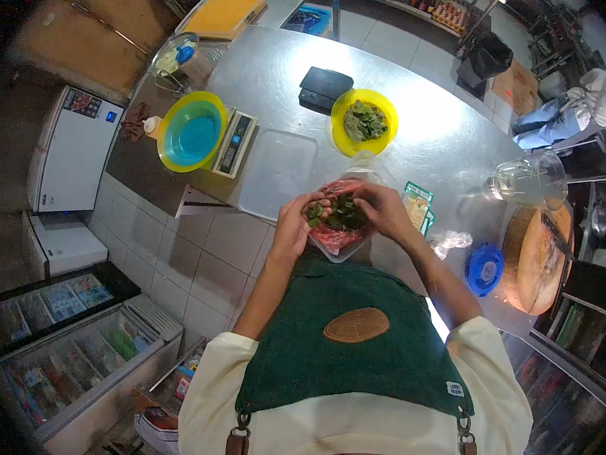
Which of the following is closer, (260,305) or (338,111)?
(260,305)

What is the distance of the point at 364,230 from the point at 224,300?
1.384 m

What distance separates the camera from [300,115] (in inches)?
23.05

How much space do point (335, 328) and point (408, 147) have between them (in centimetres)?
49.8

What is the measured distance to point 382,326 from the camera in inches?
10.08

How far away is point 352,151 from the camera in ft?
1.843

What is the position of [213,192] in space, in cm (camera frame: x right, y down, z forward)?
(-30.0, -11.6, 73.4)

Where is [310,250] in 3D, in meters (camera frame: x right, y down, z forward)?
(0.021, 0.061, 0.611)

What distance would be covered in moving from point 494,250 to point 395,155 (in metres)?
0.426

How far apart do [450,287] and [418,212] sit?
24.5cm

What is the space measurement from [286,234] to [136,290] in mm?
1993

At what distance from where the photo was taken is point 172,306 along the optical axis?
1.647 meters

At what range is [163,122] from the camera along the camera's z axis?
52.2 centimetres

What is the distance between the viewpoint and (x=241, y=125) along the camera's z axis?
556mm

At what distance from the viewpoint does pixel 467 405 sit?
0.481 feet

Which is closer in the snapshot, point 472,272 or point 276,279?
point 276,279

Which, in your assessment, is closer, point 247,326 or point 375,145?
point 247,326

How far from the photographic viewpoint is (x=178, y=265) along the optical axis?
5.320 feet

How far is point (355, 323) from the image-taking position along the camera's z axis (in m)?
0.271

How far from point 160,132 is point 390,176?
0.641 meters

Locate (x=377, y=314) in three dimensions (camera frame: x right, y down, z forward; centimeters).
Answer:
(9.8, 11.6, 28.4)
